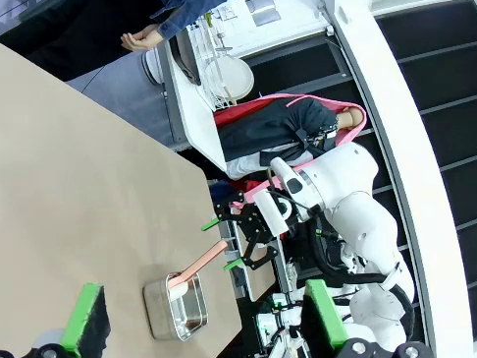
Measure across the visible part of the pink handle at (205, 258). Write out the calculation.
True size: about 13.6 cm
Edge pixels: (168, 288), (226, 242)
Size in the image = sqrt((226 - 168)^2 + (288 - 242)^2) = 74 px
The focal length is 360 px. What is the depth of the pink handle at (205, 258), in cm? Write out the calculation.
Depth = focal length * true size / size in the image = 360 * 13.6 / 74 = 66.2 cm
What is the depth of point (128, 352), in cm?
52.1
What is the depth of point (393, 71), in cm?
432.9
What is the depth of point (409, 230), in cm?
419.4
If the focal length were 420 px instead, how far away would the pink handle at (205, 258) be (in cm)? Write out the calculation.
Depth = focal length * true size / size in the image = 420 * 13.6 / 74 = 77.2 cm
